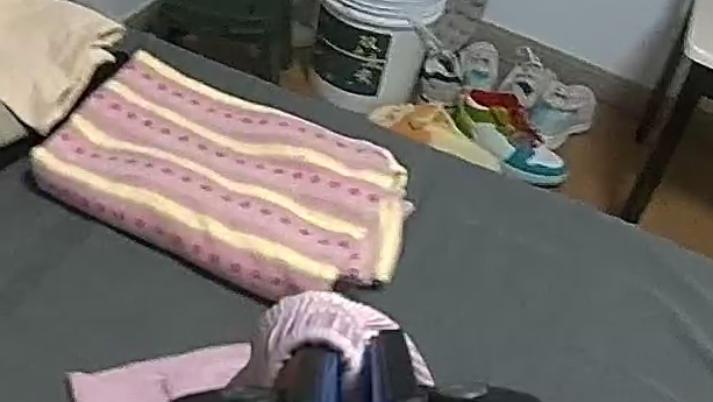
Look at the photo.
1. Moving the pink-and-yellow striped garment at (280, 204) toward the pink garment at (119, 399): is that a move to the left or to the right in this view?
left
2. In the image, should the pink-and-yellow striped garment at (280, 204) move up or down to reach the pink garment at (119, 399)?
down
